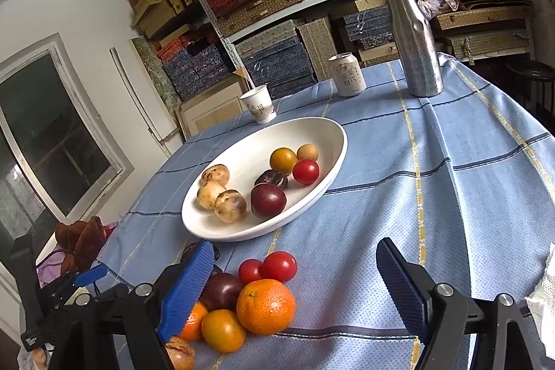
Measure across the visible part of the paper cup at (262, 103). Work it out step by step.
Real span ≈ 5.9 cm
Edges: (250, 111), (271, 99)
Apparent span = √((271 - 250)² + (111 - 99)²) = 24 px
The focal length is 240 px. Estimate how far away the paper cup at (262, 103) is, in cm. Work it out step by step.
Depth = focal length · real span / apparent span = 240 · 5.9 / 24 = 59.0 cm
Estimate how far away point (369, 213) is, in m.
0.226
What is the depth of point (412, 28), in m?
0.297
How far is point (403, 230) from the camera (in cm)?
19.1
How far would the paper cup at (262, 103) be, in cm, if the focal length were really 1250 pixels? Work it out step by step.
Depth = focal length · real span / apparent span = 1250 · 5.9 / 24 = 307.3 cm
